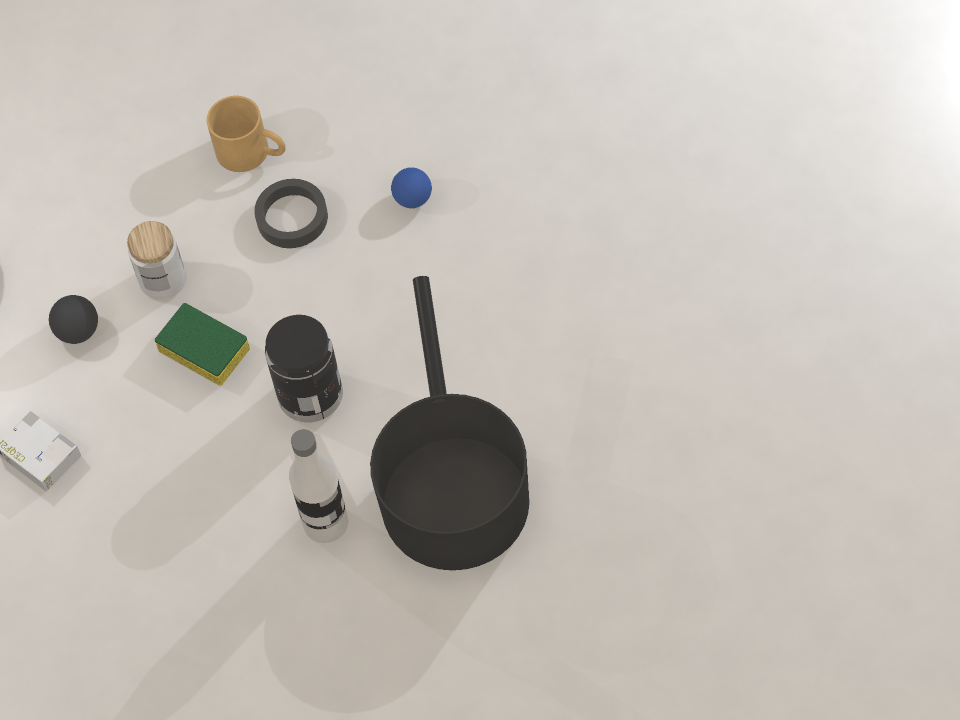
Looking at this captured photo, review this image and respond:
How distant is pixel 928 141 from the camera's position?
365.1cm

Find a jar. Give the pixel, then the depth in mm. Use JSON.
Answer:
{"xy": [156, 260], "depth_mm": 3525}

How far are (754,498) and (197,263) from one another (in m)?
0.846

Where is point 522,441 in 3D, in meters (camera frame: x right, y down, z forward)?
(0.054, 0.104, 3.333)

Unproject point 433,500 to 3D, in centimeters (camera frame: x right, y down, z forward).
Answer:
(-6.1, 18.4, 342.5)

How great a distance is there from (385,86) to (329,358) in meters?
0.537

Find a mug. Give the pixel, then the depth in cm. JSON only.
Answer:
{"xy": [240, 134], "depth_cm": 373.4}

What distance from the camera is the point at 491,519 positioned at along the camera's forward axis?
3.282 meters

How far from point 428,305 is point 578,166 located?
0.383 metres

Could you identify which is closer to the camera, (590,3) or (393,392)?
(393,392)

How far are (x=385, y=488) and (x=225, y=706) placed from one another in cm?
35.7

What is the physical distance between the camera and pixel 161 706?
331.3cm

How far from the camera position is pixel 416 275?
3602 millimetres

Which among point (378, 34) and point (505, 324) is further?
point (378, 34)

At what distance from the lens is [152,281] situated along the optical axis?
356.4 centimetres

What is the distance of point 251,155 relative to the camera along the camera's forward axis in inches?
144.89

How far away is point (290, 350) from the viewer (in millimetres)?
3385

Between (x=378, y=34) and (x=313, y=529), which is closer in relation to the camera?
(x=313, y=529)

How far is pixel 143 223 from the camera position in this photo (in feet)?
11.633
